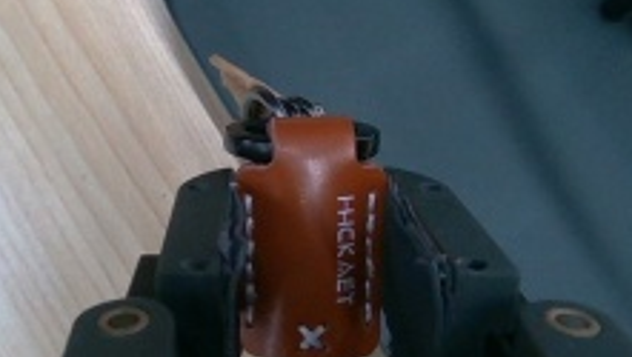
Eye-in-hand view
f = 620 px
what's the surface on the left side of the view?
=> It's a pale surface with a wood grain.
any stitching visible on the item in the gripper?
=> Yes, there are light stitches along both of its long edges.
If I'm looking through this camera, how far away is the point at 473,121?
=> about 0.237 m
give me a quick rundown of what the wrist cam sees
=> A stitched brown leather item with light lettering and an X mark sits between the dark gripper parts, with a dark ring or loop at its top end. Behind it there's a light wood-grain surface on the left and a plain dark blue-green area on the right.
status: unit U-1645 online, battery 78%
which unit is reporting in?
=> The unit reporting in is U-1645.
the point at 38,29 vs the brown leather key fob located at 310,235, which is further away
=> the point at 38,29
